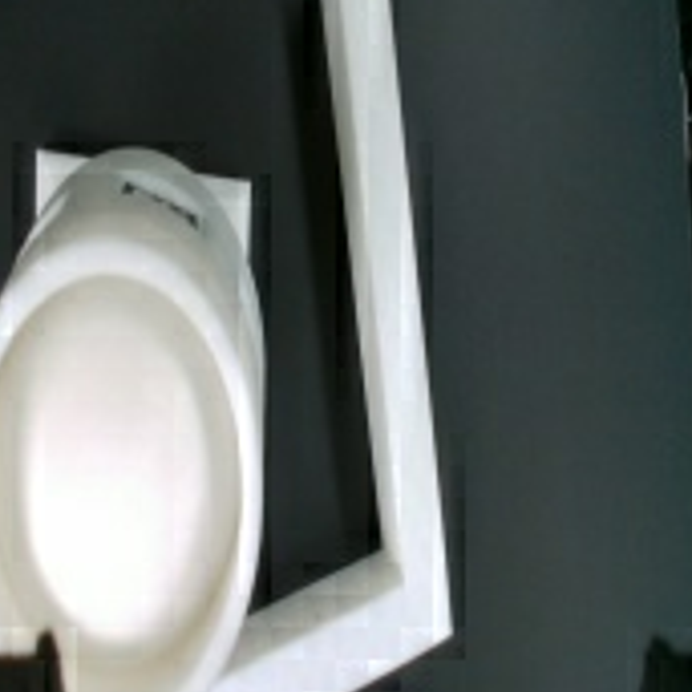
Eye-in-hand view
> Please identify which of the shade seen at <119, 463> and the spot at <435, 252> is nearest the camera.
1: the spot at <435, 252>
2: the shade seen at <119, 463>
2
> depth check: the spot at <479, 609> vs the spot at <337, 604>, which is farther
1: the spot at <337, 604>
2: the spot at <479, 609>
2
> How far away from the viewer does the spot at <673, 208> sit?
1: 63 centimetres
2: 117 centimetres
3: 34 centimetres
3
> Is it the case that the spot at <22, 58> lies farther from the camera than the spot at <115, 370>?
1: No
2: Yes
2
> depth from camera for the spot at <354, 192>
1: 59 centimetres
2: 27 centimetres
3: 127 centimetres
2
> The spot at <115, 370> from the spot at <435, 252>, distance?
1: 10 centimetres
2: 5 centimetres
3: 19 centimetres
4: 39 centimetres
3
